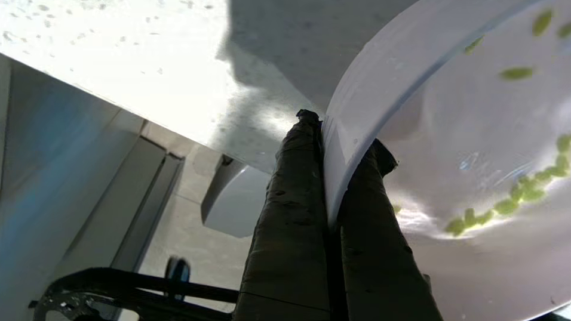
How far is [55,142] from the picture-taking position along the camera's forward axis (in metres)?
0.417

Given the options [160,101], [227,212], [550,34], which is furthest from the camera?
[227,212]

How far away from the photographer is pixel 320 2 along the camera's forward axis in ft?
0.524

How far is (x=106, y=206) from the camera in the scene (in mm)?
971

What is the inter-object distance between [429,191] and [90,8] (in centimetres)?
16.0

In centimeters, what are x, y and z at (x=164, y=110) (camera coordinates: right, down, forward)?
(-6.0, -2.5, 19.3)

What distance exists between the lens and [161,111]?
0.193 m

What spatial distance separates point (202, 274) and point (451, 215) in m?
1.586

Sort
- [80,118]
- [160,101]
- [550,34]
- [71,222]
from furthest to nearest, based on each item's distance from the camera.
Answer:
1. [71,222]
2. [80,118]
3. [160,101]
4. [550,34]

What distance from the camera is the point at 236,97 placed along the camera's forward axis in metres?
0.187

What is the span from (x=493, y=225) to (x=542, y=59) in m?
0.068

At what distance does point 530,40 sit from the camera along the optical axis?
0.404ft

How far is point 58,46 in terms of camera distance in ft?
0.572

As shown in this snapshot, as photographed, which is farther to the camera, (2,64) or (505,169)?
(2,64)

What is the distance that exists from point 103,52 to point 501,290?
0.200m

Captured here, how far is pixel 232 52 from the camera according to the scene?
17.3 cm

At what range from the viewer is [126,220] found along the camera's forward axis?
3.273 ft

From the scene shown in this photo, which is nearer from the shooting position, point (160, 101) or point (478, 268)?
point (478, 268)

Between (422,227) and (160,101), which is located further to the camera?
(160,101)

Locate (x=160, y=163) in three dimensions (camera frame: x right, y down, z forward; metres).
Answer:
(-0.394, 0.009, 1.230)

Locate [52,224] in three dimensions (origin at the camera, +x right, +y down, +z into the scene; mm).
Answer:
(-342, 93, 566)

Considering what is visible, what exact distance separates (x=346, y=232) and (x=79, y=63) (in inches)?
6.06

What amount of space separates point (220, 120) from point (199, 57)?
1.32 inches
